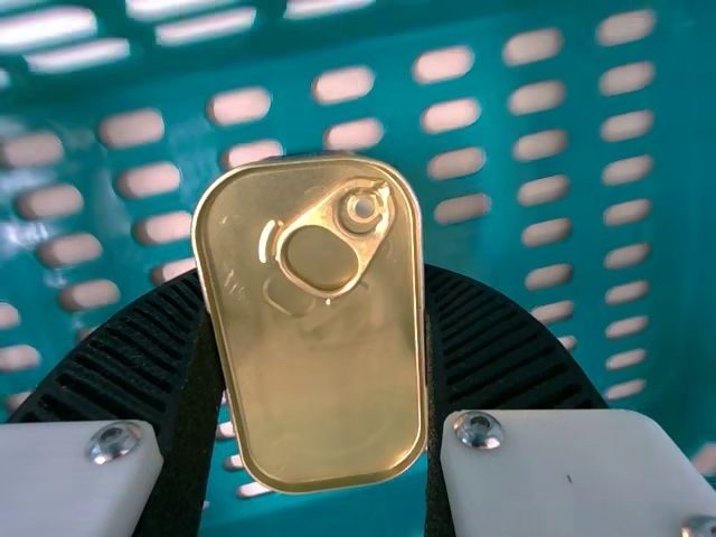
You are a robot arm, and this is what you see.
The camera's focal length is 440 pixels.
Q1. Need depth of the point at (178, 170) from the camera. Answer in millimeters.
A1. 151 millimeters

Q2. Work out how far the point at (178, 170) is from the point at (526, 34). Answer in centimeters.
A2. 12.9 centimeters

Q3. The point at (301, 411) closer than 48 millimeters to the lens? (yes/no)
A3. No

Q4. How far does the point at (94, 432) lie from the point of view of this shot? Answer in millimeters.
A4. 69 millimeters

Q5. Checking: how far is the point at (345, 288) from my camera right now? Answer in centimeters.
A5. 10.8 centimeters

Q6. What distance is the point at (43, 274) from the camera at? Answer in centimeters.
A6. 15.6 centimeters

